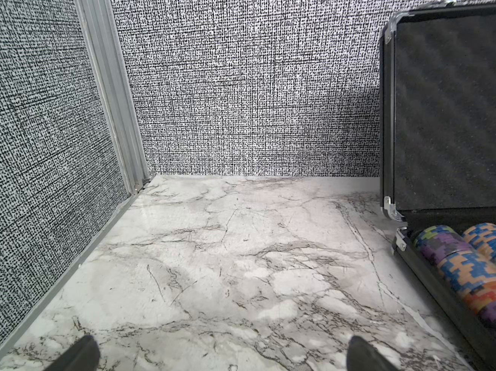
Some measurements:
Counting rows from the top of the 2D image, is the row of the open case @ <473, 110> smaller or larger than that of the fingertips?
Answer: The row number is smaller for the open case @ <473, 110>.
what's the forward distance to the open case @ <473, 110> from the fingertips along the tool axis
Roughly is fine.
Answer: Measured along the approach axis, the fingertips are short of the open case @ <473, 110> by 0.21 m.
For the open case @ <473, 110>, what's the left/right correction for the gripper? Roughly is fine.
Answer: Lining my fingers up with the open case @ <473, 110> takes a sideways move of 0.27 m right.
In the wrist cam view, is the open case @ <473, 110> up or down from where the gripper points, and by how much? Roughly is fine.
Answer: Looking through the wrist camera, the vertical separation between the gripper's forward line and the open case @ <473, 110> is 0.05 m up.
